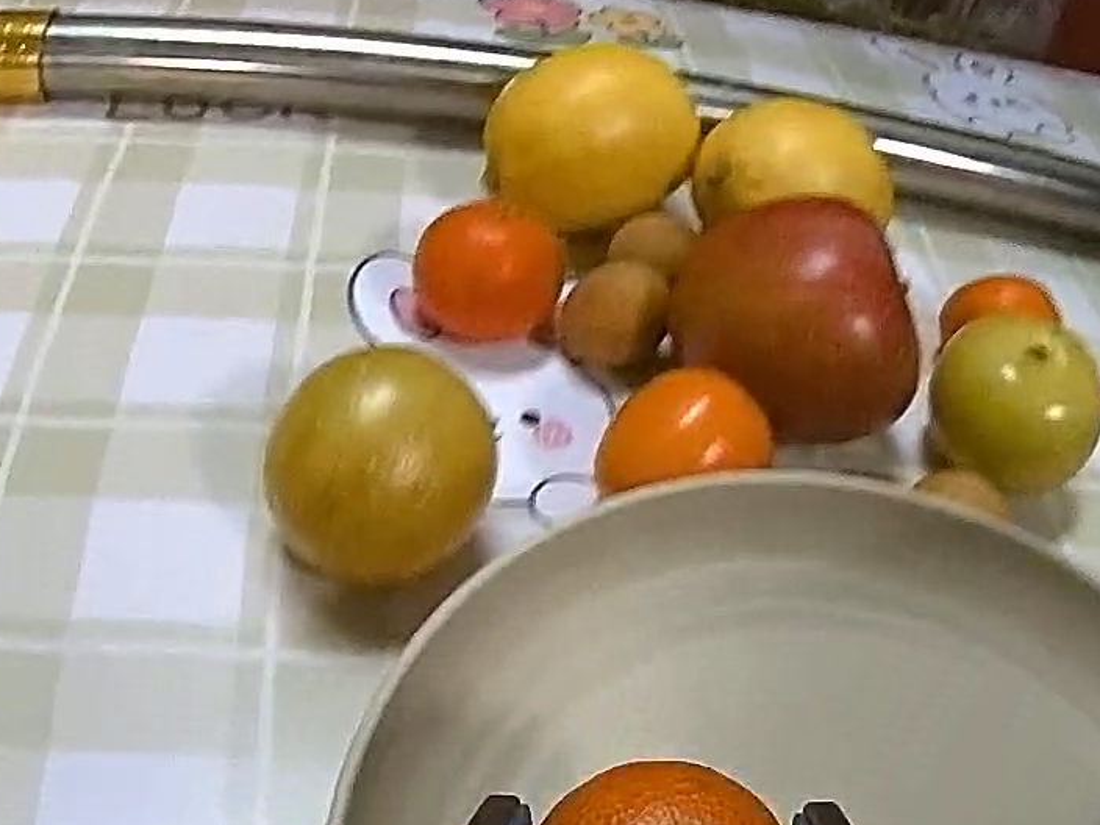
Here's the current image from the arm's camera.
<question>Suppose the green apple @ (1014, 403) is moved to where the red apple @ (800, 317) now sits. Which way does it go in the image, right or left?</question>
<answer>Left</answer>
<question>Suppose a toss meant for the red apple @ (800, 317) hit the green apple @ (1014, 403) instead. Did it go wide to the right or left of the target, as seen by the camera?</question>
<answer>Right</answer>
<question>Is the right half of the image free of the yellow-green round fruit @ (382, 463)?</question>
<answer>Yes</answer>
